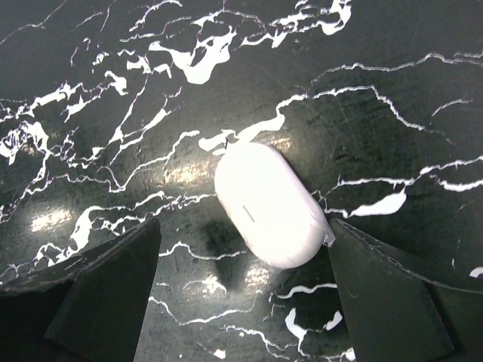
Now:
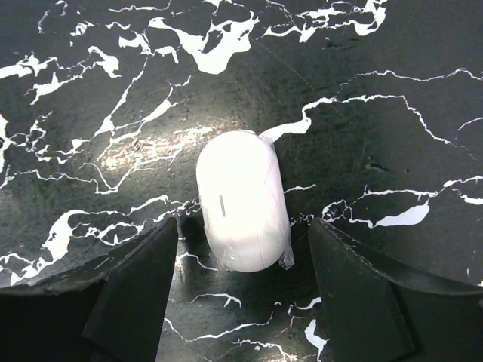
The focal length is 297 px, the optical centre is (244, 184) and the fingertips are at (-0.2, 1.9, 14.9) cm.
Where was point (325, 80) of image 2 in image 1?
[296, 79]
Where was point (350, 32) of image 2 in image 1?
[318, 33]
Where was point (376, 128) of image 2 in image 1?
[346, 120]
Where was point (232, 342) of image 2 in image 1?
[218, 327]
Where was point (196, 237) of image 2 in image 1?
[187, 228]
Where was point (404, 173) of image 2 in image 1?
[377, 162]
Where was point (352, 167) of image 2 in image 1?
[324, 158]
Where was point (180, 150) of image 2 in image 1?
[174, 151]
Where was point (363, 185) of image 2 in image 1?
[336, 176]
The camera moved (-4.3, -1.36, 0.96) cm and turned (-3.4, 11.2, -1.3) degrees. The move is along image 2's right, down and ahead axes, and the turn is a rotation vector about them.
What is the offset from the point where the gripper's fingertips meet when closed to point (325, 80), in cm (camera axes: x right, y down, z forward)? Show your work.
Same point in image 1: (296, 79)
Lens distortion: small
Corrected for the turn = (296, 79) rotated by (3.4, -11.2, 1.3) degrees = (240, 61)
Shift in x = 240 - 325 = -85 px
Pixels from centre = 240 - 244 = -4 px
Depth = (focal length * move right - pixels from centre * move ahead) / shift = (297 * (-4.3) - (-4) * 0.96) / (-85) = (-1277.1 - (-3.84)) / (-85) = -1273.26 / (-85) = 15.0 cm
Right of the camera = (x - centre x) * depth / focal length = (325 - 244) * 15.0 / 297 = 4.1 cm
Down from the camera = (y - centre y) * depth / focal length = (80 - 184) * 15.0 / 297 = -5.3 cm
Offset = (right, down, depth) - fingertips = (4.1, -5.3, 15.0) - (-0.2, 1.9, 14.9) = (4.3, -7.2, 0.1) cm
Would closing now pinch that exact spot? no
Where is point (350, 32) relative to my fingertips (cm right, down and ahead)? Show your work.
Same point in image 1: (318, 33)
Lens distortion: small
Corrected for the turn = (318, 33) rotated by (3.4, -11.2, 1.3) degrees = (263, 16)
Shift in x = 263 - 350 = -87 px
Pixels from centre = 263 - 244 = 19 px
Depth = (focal length * move right - pixels from centre * move ahead) / shift = (297 * (-4.3) - 19 * 0.96) / (-87) = (-1277.1 - 18.24) / (-87) = -1295.34 / (-87) = 14.9 cm
Right of the camera = (x - centre x) * depth / focal length = (350 - 244) * 14.9 / 297 = 5.3 cm
Down from the camera = (y - centre y) * depth / focal length = (32 - 184) * 14.9 / 297 = -7.6 cm
Offset = (right, down, depth) - fingertips = (5.3, -7.6, 14.9) - (-0.2, 1.9, 14.9) = (5.5, -9.5, 0.0) cm
Would closing now pinch that exact spot? no
